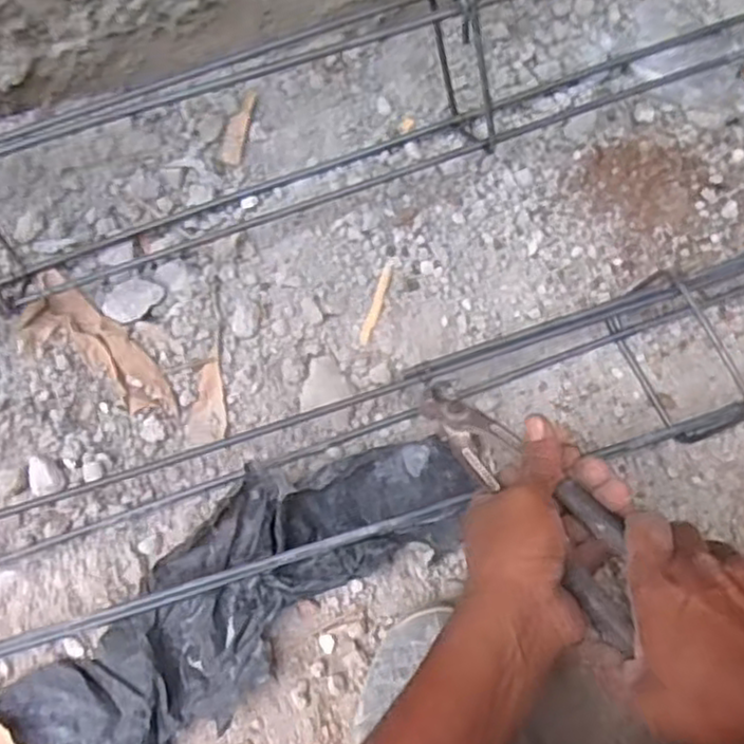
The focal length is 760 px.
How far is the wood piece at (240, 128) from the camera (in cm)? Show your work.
Opposite edges: (250, 91), (230, 166)
Actual size ≈ 6.2 cm
Size in the image = sqrt((250 - 230)^2 + (166 - 91)^2) = 78 px
Distance = focal length * actual size / size in the image = 760 * 6.2 / 78 = 60.4 cm
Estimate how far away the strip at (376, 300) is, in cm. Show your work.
Opposite edges: (392, 262), (361, 346)
Actual size ≈ 7.0 cm
Size in the image = sqrt((392 - 361)^2 + (346 - 262)^2) = 90 px
Distance = focal length * actual size / size in the image = 760 * 7.0 / 90 = 59.1 cm
